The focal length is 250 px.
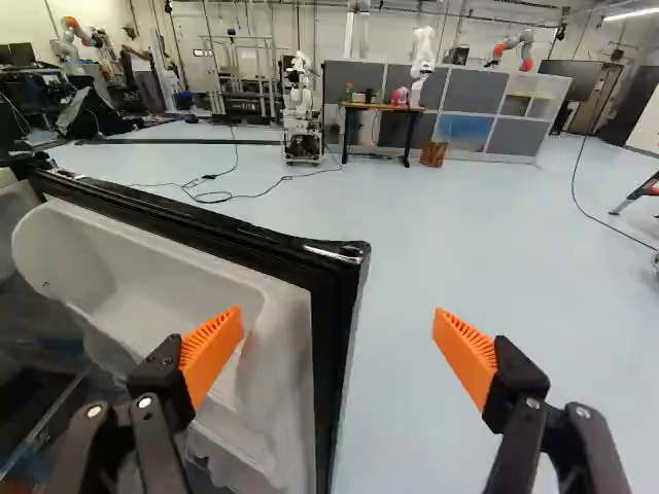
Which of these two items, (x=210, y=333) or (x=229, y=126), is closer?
(x=210, y=333)

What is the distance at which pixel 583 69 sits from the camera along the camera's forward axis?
580.0 centimetres

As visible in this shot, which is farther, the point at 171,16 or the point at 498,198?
the point at 171,16

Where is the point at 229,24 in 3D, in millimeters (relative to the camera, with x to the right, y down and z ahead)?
(-2820, -5962, 6058)

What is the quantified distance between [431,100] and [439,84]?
0.191 m

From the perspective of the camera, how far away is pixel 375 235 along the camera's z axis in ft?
5.995

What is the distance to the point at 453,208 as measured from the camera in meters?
2.320

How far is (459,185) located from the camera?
2.864 metres

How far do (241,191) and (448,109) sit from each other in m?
3.087

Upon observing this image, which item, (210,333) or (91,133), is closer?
(210,333)

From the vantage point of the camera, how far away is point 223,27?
6.076 meters

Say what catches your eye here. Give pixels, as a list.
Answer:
- black-edged white fridge door (284, 402)

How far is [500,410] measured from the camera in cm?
11.0

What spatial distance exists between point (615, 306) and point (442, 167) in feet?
8.715

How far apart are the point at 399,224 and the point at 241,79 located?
600.0 cm

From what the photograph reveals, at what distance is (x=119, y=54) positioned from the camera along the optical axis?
16.745 feet

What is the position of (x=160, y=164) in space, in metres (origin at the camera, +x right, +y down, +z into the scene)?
(-2.168, -1.136, 2.920)

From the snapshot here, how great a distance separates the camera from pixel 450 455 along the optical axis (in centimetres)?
74.8
